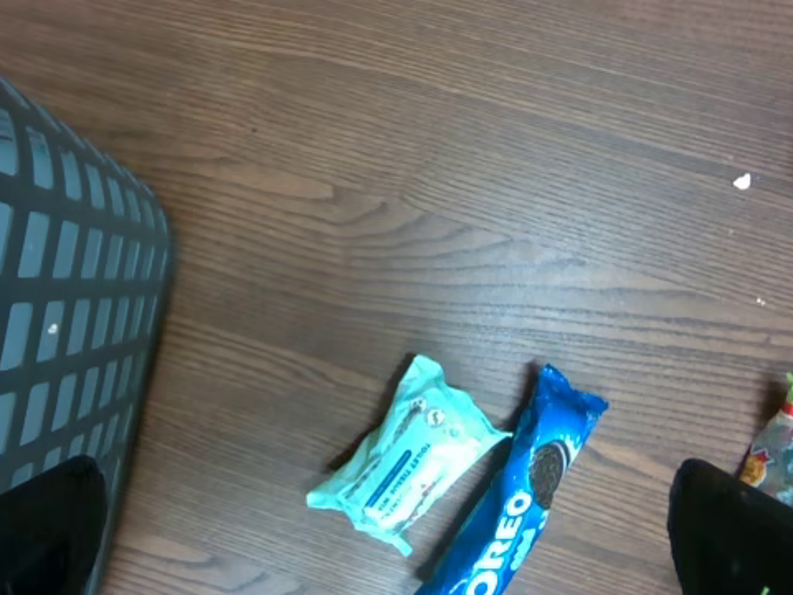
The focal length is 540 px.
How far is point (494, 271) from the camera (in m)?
0.388
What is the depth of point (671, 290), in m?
0.383
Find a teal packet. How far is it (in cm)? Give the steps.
Pixel: (435, 435)
Edges: (357, 529), (464, 392)
Size in pixels = √((464 - 357)² + (529 - 392)²) = 174 px
Physical size ≈ 11.6 cm
Depth = focal length · physical size / size in pixels = 540 · 11.6 / 174 = 36.0 cm
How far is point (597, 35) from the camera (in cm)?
38.3
